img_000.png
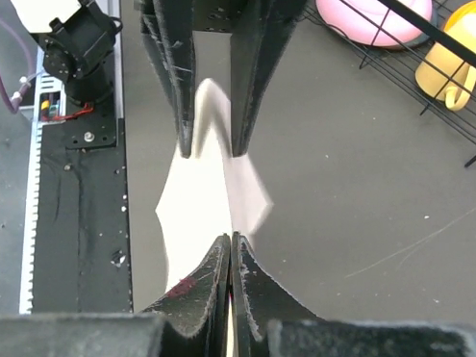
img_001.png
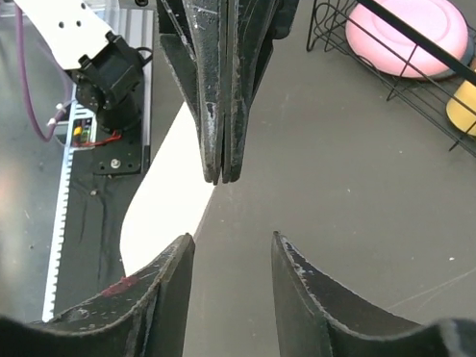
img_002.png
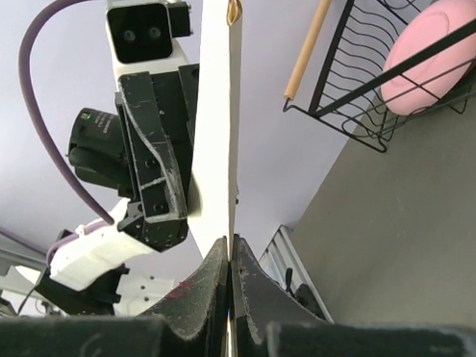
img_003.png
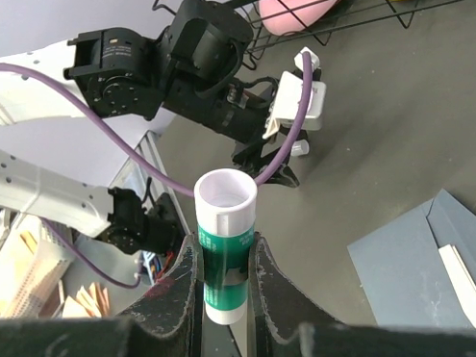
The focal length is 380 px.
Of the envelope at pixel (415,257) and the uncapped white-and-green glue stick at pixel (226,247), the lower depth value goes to the uncapped white-and-green glue stick.
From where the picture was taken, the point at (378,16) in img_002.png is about 29.0 in away.
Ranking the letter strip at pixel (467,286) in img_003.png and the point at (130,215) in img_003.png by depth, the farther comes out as the point at (130,215) in img_003.png.
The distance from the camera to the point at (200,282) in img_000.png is 3.7 in.
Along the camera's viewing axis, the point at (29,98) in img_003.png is 14.2 in out.
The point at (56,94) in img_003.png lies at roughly 14.2 in from the camera.
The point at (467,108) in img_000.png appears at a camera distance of 23.1 in.
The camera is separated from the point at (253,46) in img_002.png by 29.3 in.
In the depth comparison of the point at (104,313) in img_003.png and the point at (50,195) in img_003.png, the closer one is the point at (50,195) in img_003.png.
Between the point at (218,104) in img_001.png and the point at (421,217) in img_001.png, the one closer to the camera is the point at (218,104) in img_001.png.
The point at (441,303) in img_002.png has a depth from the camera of 17.5 in.
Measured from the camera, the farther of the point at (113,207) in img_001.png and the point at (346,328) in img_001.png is the point at (113,207) in img_001.png.
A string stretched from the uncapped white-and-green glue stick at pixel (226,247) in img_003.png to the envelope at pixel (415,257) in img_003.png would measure 12.5 in.
